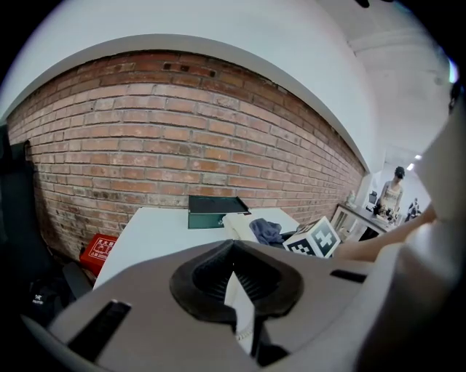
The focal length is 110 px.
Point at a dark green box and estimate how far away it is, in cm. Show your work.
Pixel: (206, 211)
Edge pixels: (188, 212), (245, 212)
Size in the image = 245 - 188 = 57 px
Physical size ≈ 22.1 cm
Depth = focal length · physical size / size in the image = 110 · 22.1 / 57 = 42.6 cm
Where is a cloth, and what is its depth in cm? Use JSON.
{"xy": [266, 232], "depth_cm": 30.2}
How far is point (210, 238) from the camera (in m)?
0.368
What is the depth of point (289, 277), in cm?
4.6
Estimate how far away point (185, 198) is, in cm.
48.9
